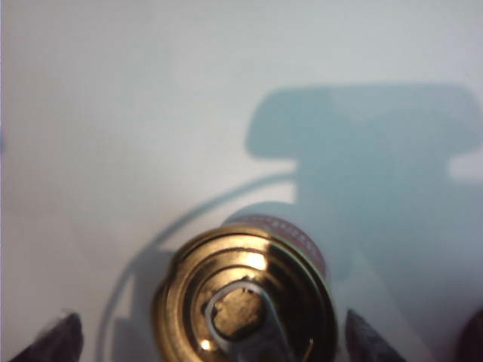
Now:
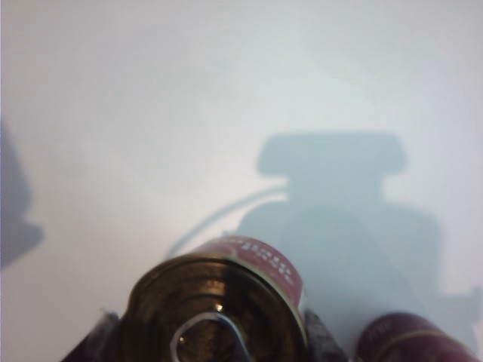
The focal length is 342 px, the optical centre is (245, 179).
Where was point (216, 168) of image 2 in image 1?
[255, 41]
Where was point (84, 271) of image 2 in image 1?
[59, 203]
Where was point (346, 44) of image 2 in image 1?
out of view
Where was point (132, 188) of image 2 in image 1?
[123, 79]
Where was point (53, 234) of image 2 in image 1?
[15, 149]
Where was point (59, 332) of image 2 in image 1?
[29, 288]
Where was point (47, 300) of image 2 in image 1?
[12, 242]
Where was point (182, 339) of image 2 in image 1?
moved
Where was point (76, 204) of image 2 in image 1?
[45, 105]
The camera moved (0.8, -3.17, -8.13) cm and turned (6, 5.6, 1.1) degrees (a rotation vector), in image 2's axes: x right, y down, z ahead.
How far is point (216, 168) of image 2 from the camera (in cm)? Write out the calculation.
Same point in image 1: (255, 41)
Lens distortion: small
With the camera's turn undone = (255, 41) rotated by (-6, -5.6, -1.1) degrees = (220, 81)
Parallax in y = 81 - 168 = -87 px
Pixels from centre = 81 - 179 = -98 px
Depth = (focal length · move down - pixels from centre · move ahead) / parallax = (342 · (-3.17) - (-98) · (-8.13)) / (-87) = (-1084.14 - 796.74) / (-87) = -1880.88 / (-87) = 21.6 cm
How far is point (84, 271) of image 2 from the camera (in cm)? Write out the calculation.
Same point in image 1: (59, 203)
Lens distortion: small
With the camera's turn undone = (59, 203) rotated by (-6, -5.6, -1.1) degrees = (11, 246)
Parallax in x = 11 - 84 = -73 px
Pixels from centre = 11 - 245 = -234 px
Depth = (focal length · move right - pixels from centre · move ahead) / parallax = (342 · 0.8 - (-234) · (-8.13)) / (-73) = (273.6 - 1902.42) / (-73) = -1628.82 / (-73) = 22.3 cm
